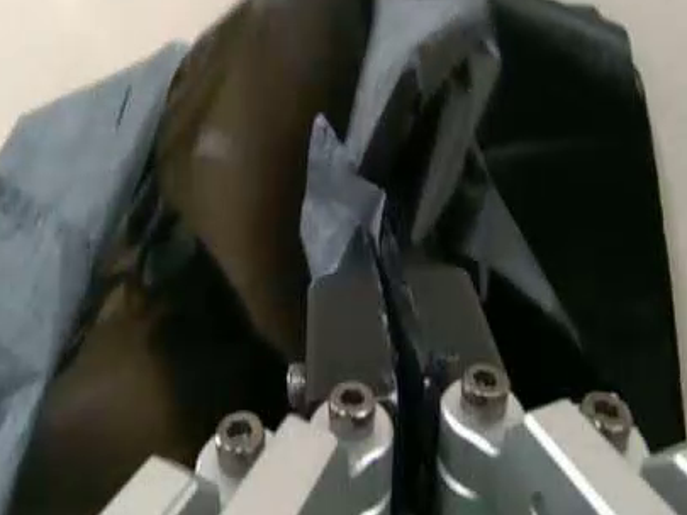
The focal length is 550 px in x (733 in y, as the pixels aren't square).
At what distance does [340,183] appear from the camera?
0.452 ft

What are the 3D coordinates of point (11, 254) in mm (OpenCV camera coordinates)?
(-124, -1, 199)

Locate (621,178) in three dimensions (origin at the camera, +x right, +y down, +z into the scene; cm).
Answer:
(18.0, -3.9, 36.6)

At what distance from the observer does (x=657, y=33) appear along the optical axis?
0.359m

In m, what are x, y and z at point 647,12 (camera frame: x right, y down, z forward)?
(0.192, -0.117, 0.356)

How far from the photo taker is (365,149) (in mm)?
135

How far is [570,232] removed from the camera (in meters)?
0.390

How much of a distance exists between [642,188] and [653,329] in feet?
0.268

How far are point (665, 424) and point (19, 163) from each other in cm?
44.0

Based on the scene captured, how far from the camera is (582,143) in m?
0.366

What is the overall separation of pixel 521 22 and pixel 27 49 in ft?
1.613

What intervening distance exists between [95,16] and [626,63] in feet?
1.478

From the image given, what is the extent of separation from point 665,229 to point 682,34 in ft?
0.337

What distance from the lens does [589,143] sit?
1.197ft

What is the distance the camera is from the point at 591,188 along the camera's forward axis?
37.6 centimetres

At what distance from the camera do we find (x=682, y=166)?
38.2 centimetres

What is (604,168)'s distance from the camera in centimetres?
36.8
